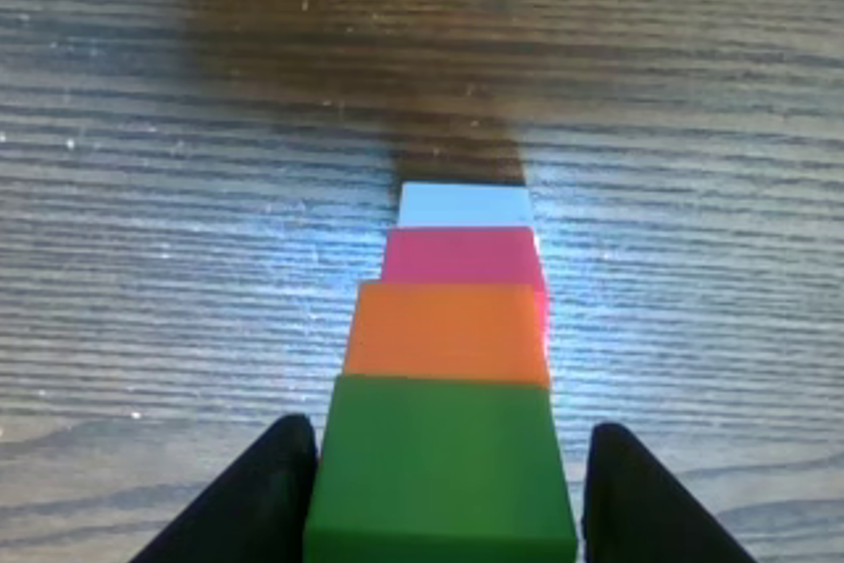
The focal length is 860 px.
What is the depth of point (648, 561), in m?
0.072
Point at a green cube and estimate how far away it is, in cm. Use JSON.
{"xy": [440, 540], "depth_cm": 7.6}
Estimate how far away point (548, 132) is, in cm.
17.7
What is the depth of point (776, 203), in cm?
18.2
